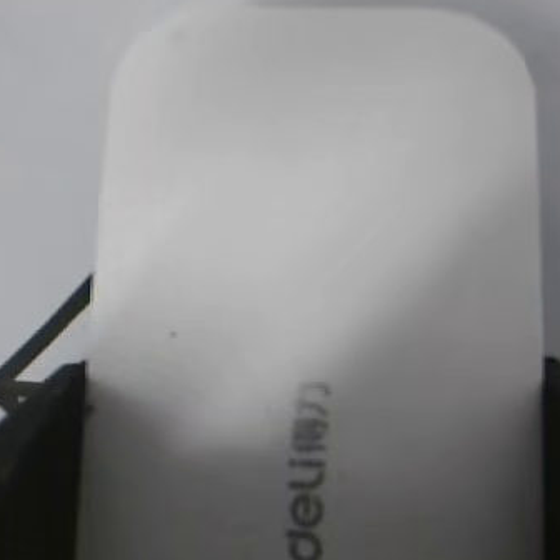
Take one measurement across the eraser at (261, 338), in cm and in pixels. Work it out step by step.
Real span ≈ 6.1 cm
Edge pixels: (92, 338), (542, 338)
Span in the image = 542 − 92 = 450 px
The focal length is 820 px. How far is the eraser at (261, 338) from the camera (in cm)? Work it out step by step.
Distance = focal length × real span ÷ span in the image = 820 × 6.1 ÷ 450 = 11.1 cm
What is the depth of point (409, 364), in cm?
10.9
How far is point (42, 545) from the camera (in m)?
0.091
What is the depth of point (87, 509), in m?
0.105
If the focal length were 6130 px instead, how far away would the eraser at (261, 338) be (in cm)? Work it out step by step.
Distance = focal length × real span ÷ span in the image = 6130 × 6.1 ÷ 450 = 83.1 cm
